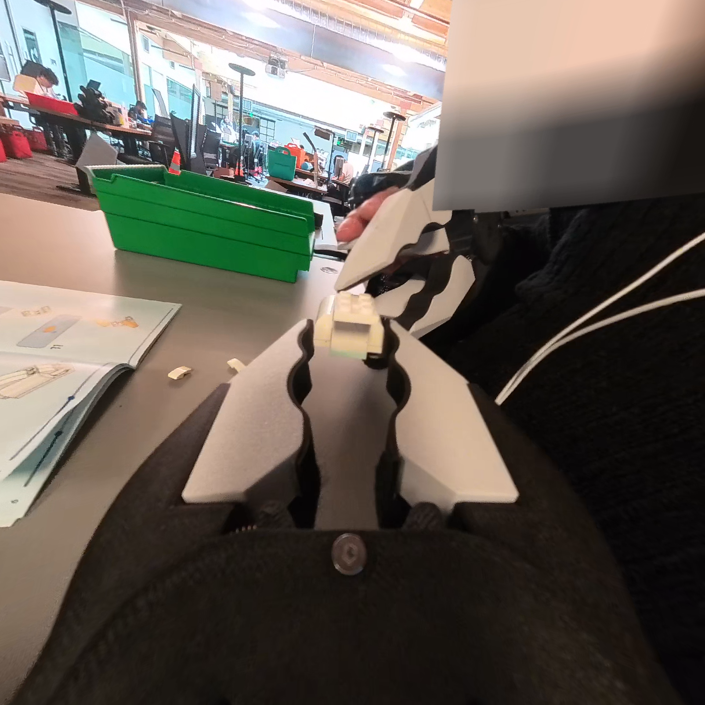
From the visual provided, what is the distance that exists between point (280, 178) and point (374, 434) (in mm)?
4170

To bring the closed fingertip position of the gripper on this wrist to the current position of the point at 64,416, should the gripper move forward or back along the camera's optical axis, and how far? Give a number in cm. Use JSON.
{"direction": "forward", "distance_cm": 2.4}

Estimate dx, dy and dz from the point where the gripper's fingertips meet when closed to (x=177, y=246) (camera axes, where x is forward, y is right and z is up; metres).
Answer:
(0.281, -0.257, 0.140)

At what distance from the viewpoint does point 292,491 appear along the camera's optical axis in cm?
7.1

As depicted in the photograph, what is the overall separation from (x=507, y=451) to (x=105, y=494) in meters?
0.199

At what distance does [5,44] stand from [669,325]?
7748mm

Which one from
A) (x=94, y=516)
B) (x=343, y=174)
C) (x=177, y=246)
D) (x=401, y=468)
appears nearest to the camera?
(x=401, y=468)

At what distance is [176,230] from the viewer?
0.420 meters

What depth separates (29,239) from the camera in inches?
15.49

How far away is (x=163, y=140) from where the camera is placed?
12.675ft

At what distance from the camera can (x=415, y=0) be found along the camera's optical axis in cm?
399.7

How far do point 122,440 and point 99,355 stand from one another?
9.4 cm

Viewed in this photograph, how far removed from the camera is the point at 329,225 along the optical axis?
161.6cm

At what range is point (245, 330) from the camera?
329mm

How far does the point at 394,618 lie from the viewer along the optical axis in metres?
0.043

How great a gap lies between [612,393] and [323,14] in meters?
6.410

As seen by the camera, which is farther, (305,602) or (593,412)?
(593,412)

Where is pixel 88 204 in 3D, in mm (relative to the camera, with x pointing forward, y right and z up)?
(3199, -2853, 1602)

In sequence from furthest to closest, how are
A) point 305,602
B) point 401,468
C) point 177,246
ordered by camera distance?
point 177,246 > point 401,468 > point 305,602

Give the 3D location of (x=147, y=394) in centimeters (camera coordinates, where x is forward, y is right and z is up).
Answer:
(22.2, -15.4, -3.2)

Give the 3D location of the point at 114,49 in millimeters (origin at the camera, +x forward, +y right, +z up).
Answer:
(4747, -3828, 4865)

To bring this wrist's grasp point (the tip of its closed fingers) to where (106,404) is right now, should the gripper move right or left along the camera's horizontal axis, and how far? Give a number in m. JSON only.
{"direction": "left", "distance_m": 0.172}

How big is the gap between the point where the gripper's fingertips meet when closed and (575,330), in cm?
11.5

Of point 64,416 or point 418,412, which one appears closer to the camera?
point 418,412

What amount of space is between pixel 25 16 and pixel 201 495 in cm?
786.7

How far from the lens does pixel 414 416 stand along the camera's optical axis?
0.270 feet
